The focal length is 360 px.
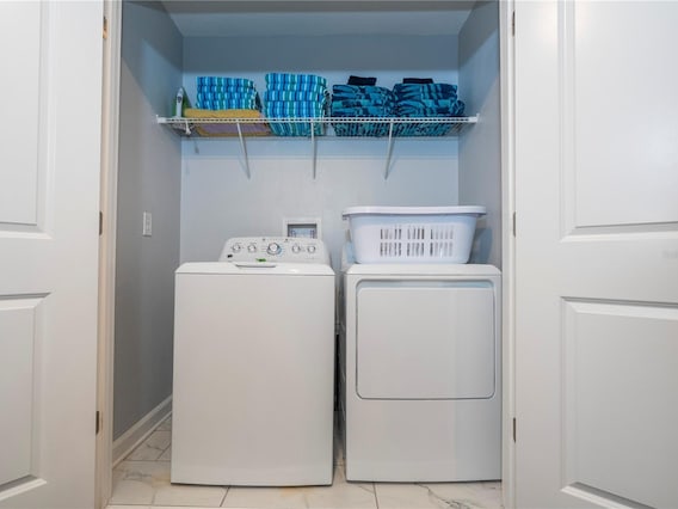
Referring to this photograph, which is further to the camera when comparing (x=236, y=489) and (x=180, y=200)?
(x=180, y=200)

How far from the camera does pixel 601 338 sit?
1114 mm

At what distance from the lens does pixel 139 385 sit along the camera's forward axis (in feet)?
5.67

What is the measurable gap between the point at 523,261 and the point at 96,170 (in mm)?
1483

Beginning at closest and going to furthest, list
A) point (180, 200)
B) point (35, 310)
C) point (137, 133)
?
point (35, 310) → point (137, 133) → point (180, 200)

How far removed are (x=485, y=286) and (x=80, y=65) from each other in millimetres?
1663

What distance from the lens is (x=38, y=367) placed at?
1.07m

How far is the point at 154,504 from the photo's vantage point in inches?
50.0

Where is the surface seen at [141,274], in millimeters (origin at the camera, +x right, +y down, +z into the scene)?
(-1003, 100, 1761)

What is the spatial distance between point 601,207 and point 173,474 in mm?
1772

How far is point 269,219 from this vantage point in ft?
7.43

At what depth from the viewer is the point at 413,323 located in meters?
1.44

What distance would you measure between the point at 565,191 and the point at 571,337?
1.52 feet

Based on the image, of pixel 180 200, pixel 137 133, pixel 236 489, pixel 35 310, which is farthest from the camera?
pixel 180 200

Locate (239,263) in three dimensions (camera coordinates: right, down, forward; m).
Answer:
(-0.40, 0.04, 1.41)

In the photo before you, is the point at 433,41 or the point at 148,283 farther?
the point at 433,41

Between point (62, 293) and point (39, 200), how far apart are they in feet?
0.99

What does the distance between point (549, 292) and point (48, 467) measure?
1704 mm

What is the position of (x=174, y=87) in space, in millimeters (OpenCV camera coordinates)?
(-1010, -1021, 2142)

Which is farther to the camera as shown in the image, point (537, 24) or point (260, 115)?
point (260, 115)

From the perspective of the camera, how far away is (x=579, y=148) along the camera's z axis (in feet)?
3.77

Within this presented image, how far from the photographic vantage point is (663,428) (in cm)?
103

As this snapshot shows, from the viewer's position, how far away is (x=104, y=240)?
122 cm
